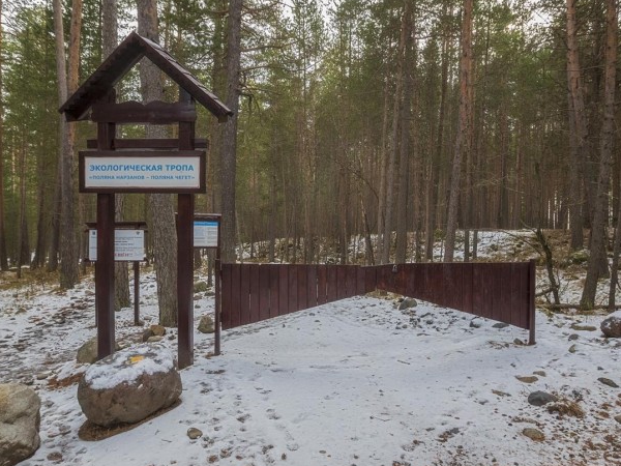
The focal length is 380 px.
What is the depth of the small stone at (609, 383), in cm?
446.1
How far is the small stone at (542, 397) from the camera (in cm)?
417.6
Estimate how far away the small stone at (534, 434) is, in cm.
356.8
